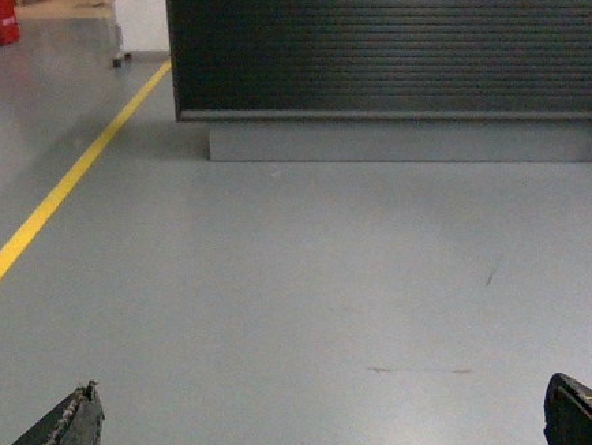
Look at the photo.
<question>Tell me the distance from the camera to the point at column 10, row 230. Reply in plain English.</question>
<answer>The z-distance from the camera to the point at column 10, row 230 is 4.6 ft.</answer>
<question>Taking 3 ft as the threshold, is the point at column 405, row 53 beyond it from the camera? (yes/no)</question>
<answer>Yes</answer>
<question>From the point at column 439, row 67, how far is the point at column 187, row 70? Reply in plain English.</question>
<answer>Taking depth into account, the point at column 439, row 67 and the point at column 187, row 70 are 2.5 ft apart.</answer>
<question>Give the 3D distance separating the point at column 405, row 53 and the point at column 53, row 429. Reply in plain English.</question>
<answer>In the real scene, the point at column 405, row 53 and the point at column 53, row 429 are separated by 5.7 ft, point to point.</answer>
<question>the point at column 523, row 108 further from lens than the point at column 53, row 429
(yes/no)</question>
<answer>Yes</answer>
